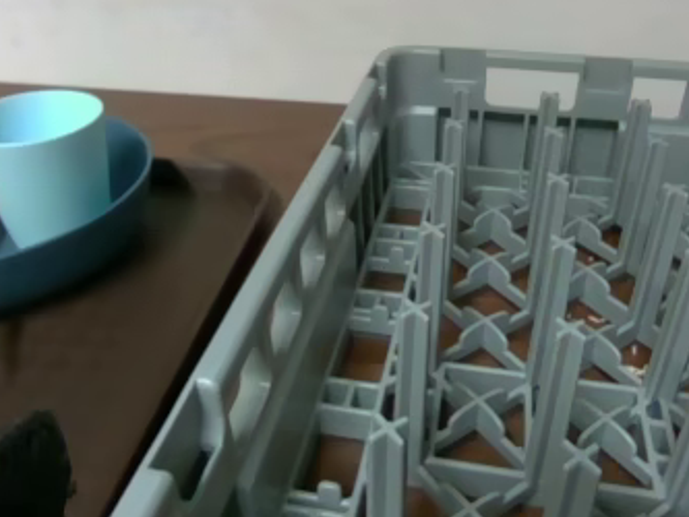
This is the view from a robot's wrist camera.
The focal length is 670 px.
TCP lateral offset to the grey rack @ (658,367): 12.2 cm to the right
